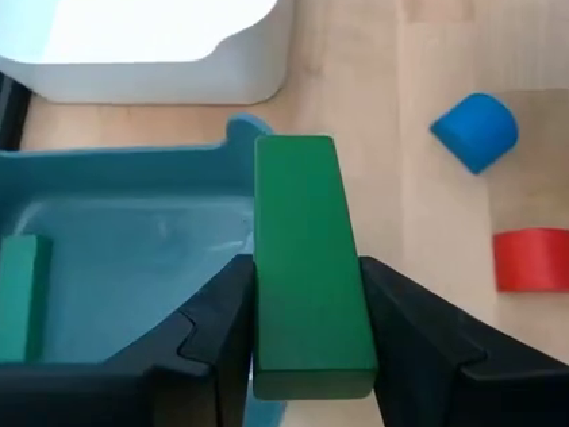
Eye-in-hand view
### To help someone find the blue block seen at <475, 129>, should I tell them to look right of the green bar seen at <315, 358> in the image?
yes

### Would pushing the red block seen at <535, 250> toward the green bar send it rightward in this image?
no

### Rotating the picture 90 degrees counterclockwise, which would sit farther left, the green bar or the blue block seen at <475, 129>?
the blue block

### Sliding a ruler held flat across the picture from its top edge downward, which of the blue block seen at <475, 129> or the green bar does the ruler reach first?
the blue block

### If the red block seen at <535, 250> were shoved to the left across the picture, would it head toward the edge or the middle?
the middle

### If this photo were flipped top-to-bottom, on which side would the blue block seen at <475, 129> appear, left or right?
right

